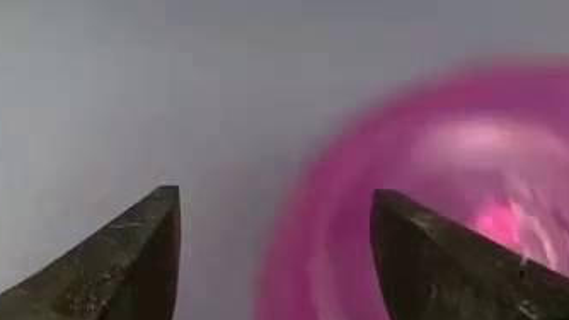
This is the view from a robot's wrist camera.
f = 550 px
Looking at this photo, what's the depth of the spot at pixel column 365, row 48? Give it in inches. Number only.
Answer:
6.7
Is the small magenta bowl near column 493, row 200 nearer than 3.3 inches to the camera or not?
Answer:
Nope
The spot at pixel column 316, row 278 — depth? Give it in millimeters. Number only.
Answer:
180
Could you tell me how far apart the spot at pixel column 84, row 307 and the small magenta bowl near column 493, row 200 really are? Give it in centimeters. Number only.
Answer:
13.7
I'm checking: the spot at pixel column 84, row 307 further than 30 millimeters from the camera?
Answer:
Yep
